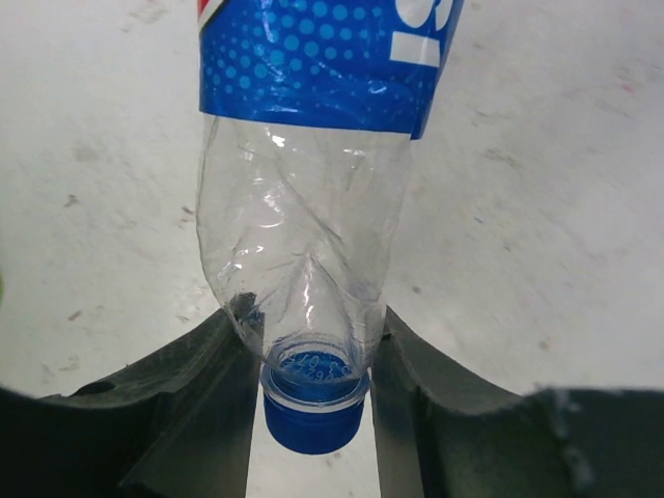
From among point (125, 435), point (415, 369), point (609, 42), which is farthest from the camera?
point (609, 42)

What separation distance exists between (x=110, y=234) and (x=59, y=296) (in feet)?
0.21

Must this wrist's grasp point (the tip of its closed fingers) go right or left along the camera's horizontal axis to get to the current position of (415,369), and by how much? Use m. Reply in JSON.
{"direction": "right", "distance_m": 0.022}

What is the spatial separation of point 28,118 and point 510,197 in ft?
1.25

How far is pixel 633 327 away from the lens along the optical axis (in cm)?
34.7

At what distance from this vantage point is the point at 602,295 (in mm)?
346

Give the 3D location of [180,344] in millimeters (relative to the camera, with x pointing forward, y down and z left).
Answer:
(99, 21, 34)

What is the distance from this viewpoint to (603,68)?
1.111 ft

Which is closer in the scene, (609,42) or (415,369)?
(415,369)

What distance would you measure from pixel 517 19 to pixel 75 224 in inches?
14.82

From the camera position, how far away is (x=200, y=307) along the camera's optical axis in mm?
354

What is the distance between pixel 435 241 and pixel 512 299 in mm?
75

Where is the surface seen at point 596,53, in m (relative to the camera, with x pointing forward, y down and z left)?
(0.338, -0.147, -0.199)

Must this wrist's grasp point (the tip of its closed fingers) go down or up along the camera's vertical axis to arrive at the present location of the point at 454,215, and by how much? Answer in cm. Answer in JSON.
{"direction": "up", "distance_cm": 4.5}

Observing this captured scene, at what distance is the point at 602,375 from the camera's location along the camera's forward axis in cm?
34.9

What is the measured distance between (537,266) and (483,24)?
18.8 centimetres

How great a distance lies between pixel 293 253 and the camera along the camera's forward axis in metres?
0.09

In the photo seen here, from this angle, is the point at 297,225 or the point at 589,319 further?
the point at 589,319

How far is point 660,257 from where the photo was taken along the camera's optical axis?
0.34m

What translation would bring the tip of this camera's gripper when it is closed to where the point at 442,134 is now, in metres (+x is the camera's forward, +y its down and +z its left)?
(0.194, -0.106, -0.091)

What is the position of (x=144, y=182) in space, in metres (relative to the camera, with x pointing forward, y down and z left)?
(0.350, -0.052, 0.147)

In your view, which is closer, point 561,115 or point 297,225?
point 297,225

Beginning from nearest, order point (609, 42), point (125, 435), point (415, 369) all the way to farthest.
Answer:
point (125, 435) → point (415, 369) → point (609, 42)

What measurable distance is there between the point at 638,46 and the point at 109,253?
1.431 feet

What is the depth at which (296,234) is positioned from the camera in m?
0.09

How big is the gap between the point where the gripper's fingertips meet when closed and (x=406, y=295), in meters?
0.21

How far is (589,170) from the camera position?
342mm
